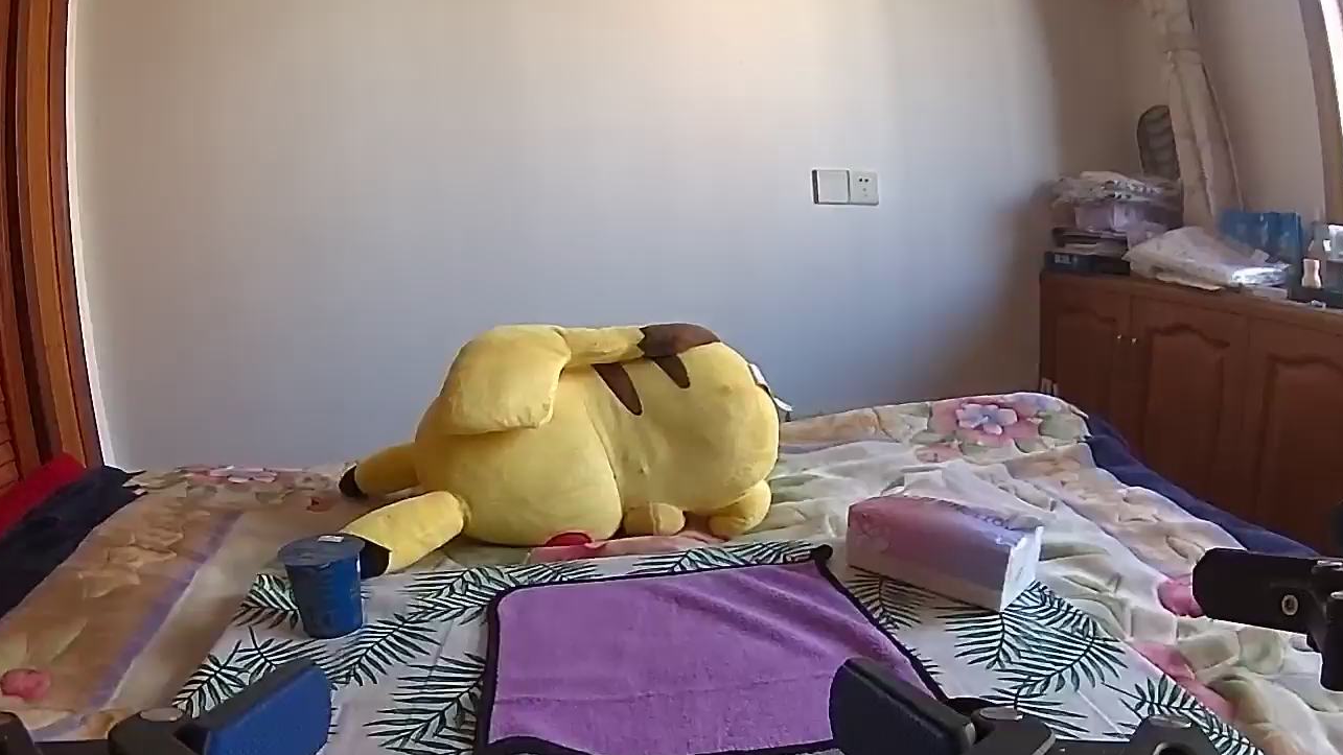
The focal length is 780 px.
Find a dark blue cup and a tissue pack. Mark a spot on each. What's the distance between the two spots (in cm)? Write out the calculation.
Dark blue cup: at (325, 588), depth ~ 56.0 cm
Tissue pack: at (945, 546), depth ~ 57.0 cm
Gap in the image plane ~ 48.1 cm
Depth gap = 57.0 - 56.0 = 1.0 cm
Straight-line distance = sqrt(gap in the image plane**2 + depth gap**2) = sqrt(48.1**2 + 1.0**2) = 48.1 cm
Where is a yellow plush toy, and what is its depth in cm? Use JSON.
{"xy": [579, 442], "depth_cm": 77.4}
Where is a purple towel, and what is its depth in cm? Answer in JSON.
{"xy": [684, 661], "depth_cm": 51.0}
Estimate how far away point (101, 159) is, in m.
1.555
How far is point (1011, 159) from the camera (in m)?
1.696
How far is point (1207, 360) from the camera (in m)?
1.196
